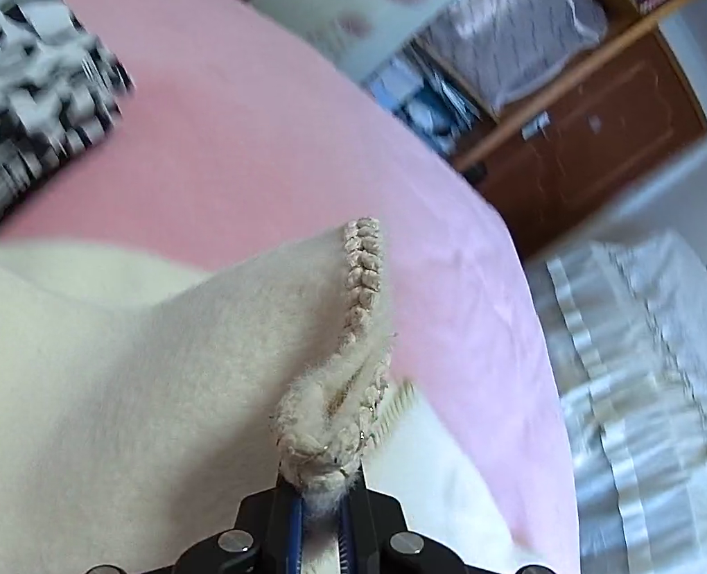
Prompt: what is distance of the spot at pixel (202,572) to the camera
Answer in millimetres.
Response: 58

Prompt: what is distance of the spot at pixel (107,256) to the camera
Answer in millimetres.
Response: 292

Prompt: what is distance of the spot at pixel (381,124) to the camera
Answer in millimetres.
Response: 1120

Prompt: what is distance of the spot at pixel (441,3) to the camera
Answer in millimetres.
Response: 1555

Prompt: what is distance of the spot at pixel (526,104) to the camera
Answer in millimetres.
Response: 1852

Prompt: what is distance of the spot at pixel (330,81) to the camera
Answer in millimetres.
Response: 1065

Prompt: Under 1000 mm from the camera, the spot at pixel (500,149)?
Response: no

Prompt: Between the spot at pixel (441,3) and the spot at pixel (107,256), how far is it in millimetres?
Response: 1863

